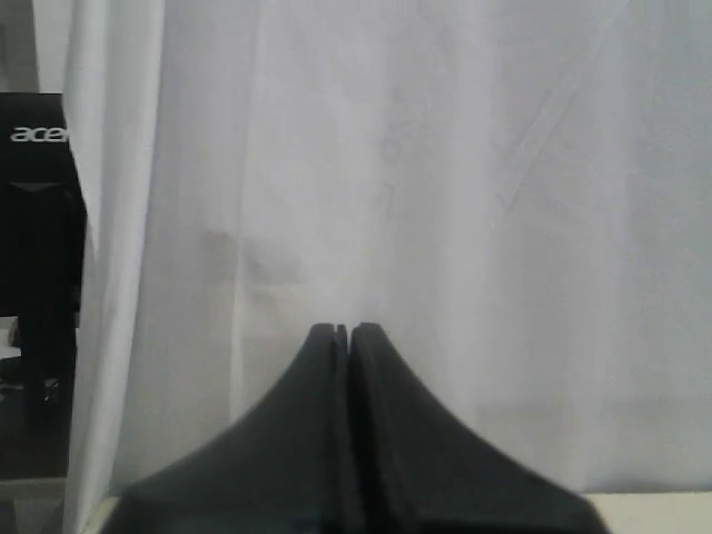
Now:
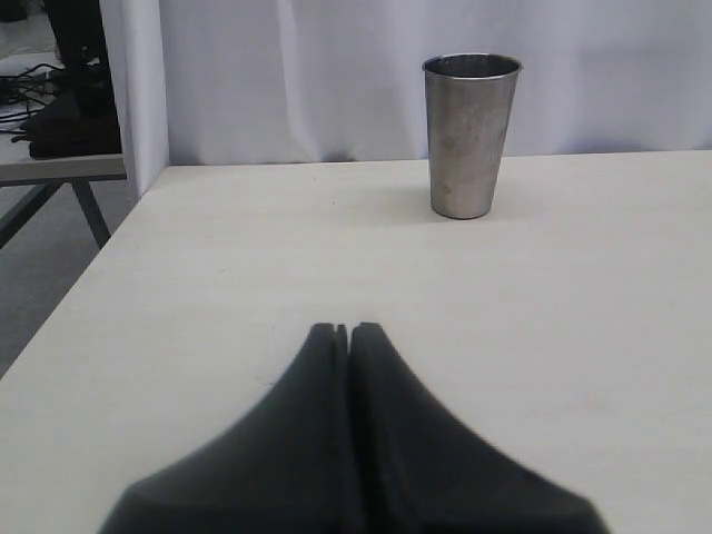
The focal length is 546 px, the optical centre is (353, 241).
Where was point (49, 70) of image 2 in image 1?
[1, 361]
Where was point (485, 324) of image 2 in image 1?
out of view
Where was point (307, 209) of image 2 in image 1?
out of view
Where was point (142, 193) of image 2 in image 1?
[80, 533]
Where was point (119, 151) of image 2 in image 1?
[61, 473]
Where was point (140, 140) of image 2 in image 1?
[88, 480]
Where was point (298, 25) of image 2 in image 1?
[247, 381]
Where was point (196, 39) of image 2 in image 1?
[157, 389]
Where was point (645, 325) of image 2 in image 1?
out of view
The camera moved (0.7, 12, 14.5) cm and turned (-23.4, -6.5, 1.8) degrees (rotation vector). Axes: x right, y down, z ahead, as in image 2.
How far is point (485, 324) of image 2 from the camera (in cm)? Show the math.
In image 1: out of view, so can't triangulate
Depth ≈ 41.2 cm
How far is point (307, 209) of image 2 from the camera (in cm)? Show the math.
In image 1: out of view, so can't triangulate
Depth ≈ 58.9 cm
